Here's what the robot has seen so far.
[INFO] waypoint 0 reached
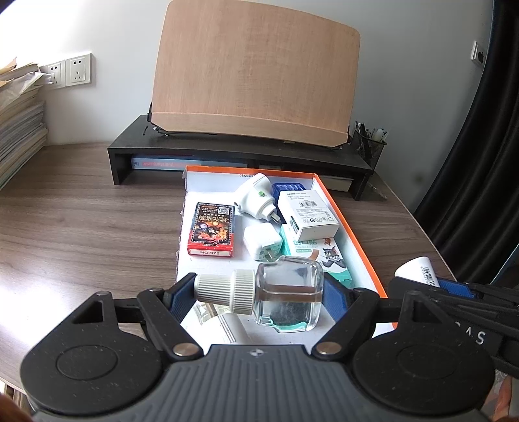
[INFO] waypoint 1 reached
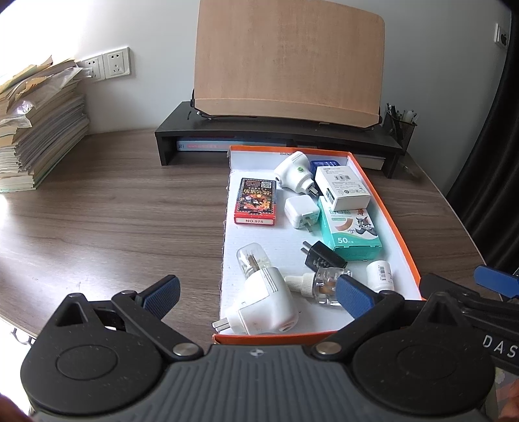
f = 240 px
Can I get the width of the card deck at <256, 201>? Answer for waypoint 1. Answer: 5.7 centimetres
